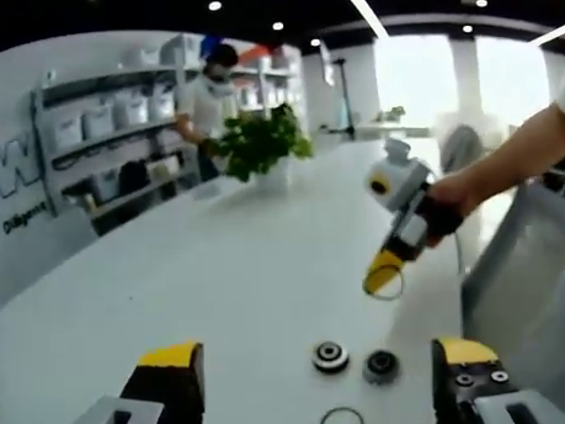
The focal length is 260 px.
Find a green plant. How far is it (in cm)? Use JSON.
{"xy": [255, 141], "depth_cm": 83.9}
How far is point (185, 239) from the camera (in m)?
0.687
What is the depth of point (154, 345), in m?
0.322
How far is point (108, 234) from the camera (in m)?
0.840
